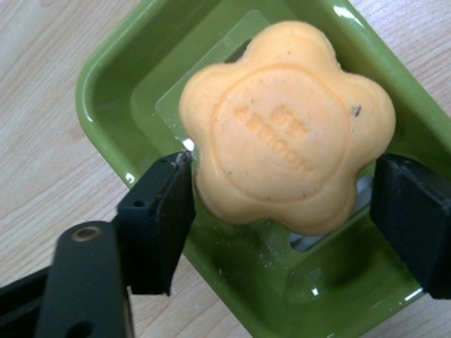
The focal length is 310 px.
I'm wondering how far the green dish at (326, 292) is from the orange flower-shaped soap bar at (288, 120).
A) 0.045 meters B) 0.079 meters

B)

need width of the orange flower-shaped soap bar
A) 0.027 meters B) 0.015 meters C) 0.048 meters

C)

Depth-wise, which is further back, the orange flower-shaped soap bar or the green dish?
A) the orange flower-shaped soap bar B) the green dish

B)

